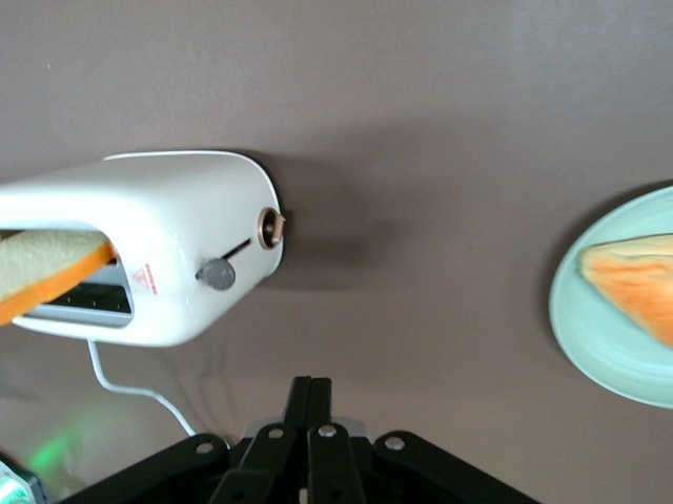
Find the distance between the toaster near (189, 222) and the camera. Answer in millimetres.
283 mm.

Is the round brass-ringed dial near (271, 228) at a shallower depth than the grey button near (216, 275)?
No.

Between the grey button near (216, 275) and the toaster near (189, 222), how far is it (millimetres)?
43 mm.

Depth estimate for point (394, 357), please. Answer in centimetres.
43.6 cm.

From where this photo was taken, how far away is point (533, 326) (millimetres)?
377 mm.

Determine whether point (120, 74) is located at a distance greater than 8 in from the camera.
Yes.

